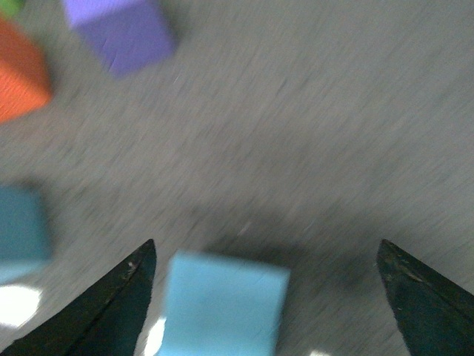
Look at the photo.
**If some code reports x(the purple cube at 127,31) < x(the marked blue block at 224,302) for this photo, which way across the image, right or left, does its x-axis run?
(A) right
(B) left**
A

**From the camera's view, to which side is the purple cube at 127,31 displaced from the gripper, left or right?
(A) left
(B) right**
A

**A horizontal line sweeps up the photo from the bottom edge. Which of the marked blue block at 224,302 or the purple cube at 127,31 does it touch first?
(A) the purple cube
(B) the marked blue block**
B

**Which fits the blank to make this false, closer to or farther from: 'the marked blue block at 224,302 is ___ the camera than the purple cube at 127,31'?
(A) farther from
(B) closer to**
A

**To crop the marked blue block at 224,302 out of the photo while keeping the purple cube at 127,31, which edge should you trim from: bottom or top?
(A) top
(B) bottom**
B

